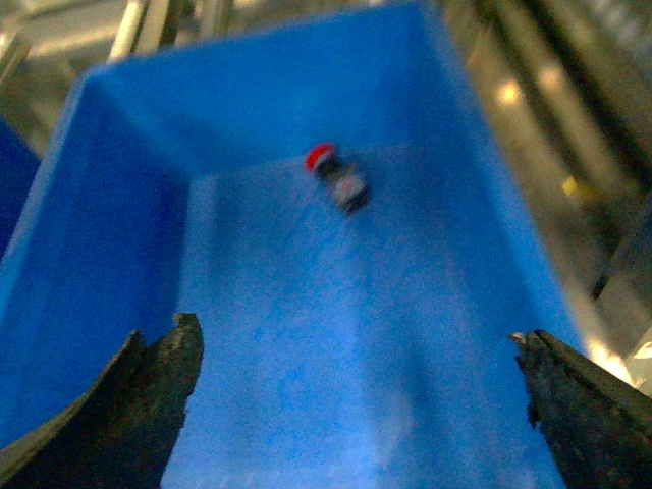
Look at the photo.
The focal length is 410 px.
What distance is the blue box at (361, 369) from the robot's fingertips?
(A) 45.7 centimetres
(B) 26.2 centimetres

B

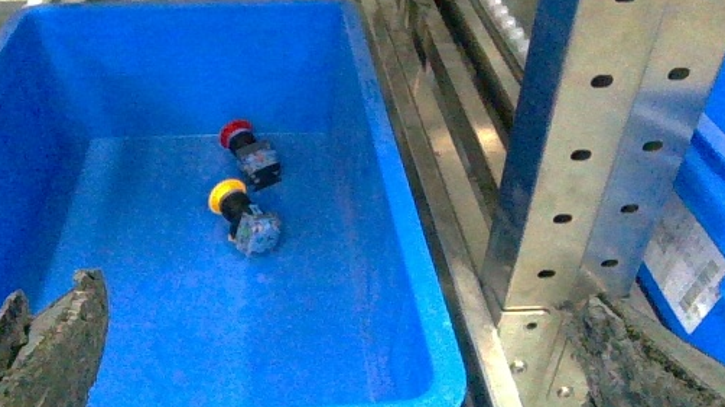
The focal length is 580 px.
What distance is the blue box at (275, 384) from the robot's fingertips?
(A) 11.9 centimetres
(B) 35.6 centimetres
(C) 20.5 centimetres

B

